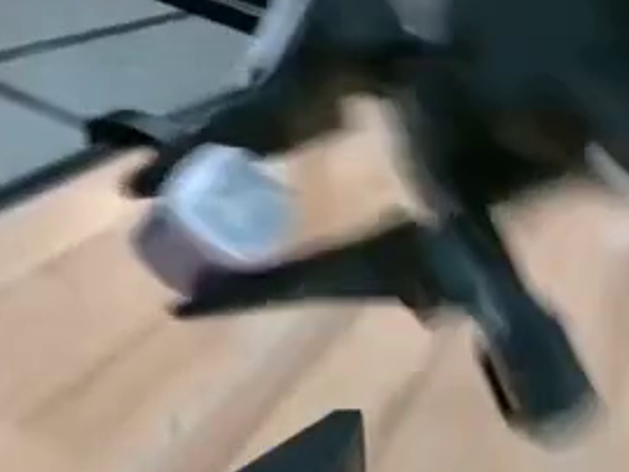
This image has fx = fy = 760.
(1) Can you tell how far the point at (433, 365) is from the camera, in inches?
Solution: around 14 in
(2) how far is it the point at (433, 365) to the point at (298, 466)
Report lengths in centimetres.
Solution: around 29 cm
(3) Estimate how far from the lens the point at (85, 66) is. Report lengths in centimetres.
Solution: around 283 cm
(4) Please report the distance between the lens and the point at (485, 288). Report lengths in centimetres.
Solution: around 20 cm
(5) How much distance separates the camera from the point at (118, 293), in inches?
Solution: around 15 in
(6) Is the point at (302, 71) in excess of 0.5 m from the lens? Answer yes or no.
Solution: no
